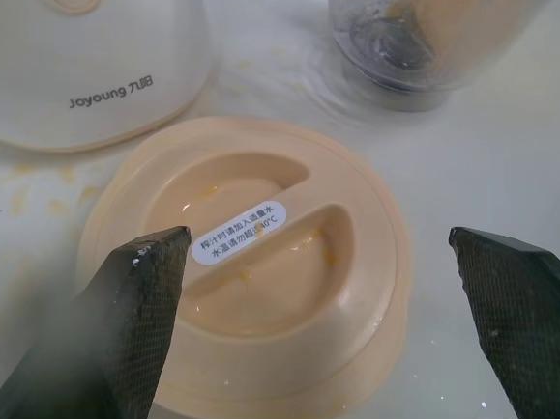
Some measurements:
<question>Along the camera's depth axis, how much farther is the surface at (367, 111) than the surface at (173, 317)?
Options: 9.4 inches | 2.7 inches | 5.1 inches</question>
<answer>5.1 inches</answer>
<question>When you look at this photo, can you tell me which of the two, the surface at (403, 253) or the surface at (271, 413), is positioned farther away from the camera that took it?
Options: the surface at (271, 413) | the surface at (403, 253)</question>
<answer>the surface at (403, 253)</answer>
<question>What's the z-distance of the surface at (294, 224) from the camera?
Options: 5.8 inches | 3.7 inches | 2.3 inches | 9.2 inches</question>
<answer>5.8 inches</answer>
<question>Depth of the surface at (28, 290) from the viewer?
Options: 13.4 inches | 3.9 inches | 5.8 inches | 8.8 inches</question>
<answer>5.8 inches</answer>
